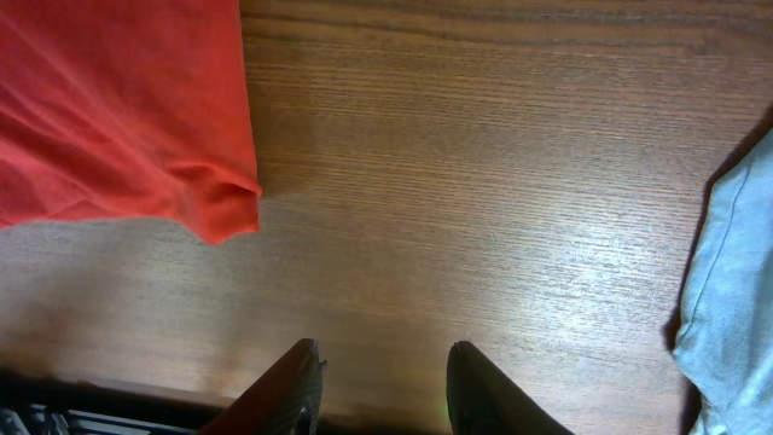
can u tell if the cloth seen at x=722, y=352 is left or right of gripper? right
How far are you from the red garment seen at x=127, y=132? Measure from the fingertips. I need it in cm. 21.4 cm
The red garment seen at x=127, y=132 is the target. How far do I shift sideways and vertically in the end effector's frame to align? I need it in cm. left: 14.9 cm, then up: 2.2 cm
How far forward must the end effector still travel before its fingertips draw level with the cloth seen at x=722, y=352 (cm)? 10.8 cm
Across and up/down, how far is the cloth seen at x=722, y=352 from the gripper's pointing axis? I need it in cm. right: 20.3 cm, then down: 10.0 cm
